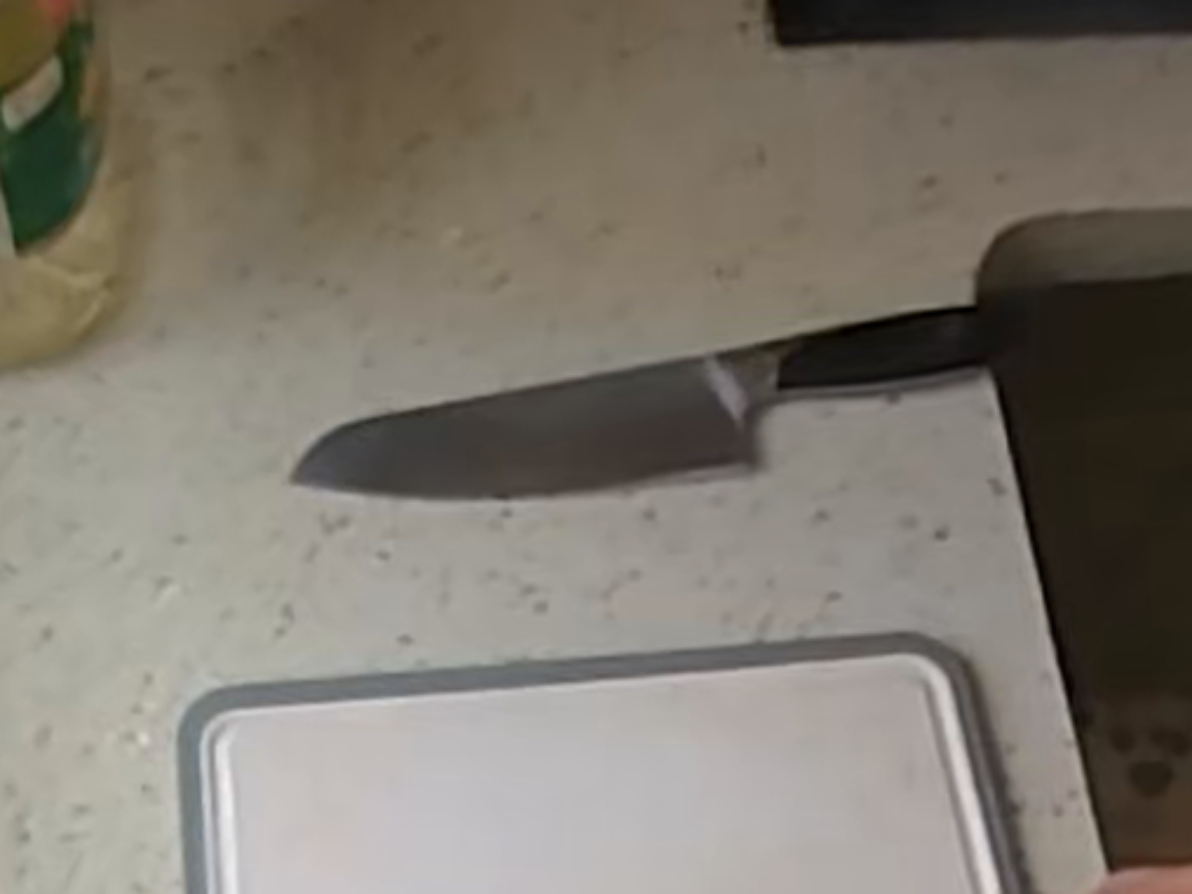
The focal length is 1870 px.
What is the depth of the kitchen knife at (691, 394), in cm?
72.9
